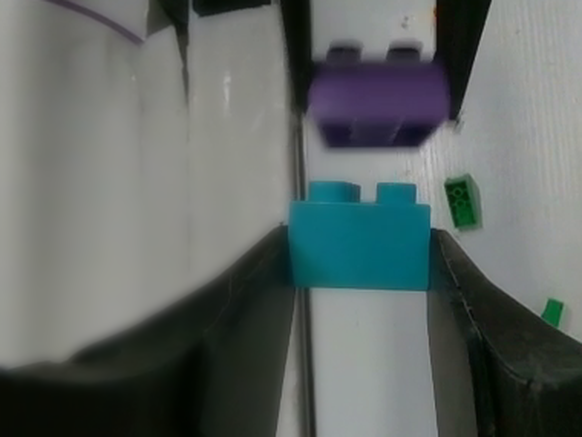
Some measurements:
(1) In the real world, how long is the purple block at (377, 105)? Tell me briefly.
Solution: Maybe 32 millimetres.
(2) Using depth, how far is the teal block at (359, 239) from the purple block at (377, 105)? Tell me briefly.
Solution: Close to 30 millimetres.
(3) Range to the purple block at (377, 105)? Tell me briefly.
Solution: Roughly 135 millimetres.
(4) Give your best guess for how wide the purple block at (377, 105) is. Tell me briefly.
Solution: Around 22 millimetres across.
